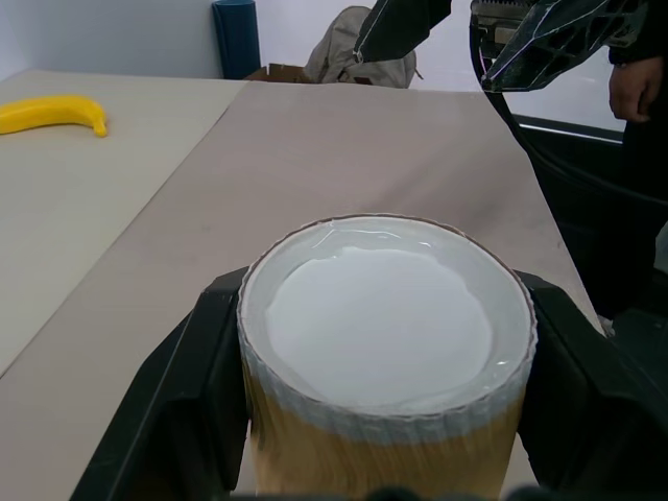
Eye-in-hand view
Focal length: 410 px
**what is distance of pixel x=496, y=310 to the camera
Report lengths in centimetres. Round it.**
~7 centimetres

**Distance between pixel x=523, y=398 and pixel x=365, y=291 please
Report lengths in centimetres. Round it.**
~3 centimetres

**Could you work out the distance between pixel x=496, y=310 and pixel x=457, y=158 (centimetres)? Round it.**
~42 centimetres

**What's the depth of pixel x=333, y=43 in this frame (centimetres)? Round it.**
~107 centimetres

